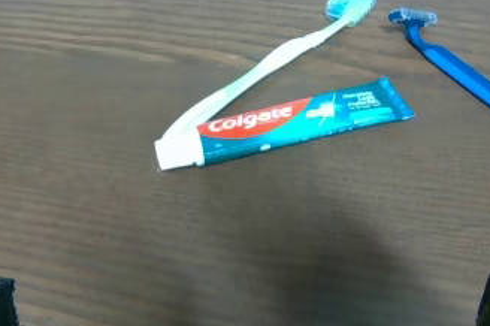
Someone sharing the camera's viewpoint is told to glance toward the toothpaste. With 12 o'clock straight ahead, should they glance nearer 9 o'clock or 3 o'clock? 3 o'clock
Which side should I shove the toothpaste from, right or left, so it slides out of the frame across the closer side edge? Left
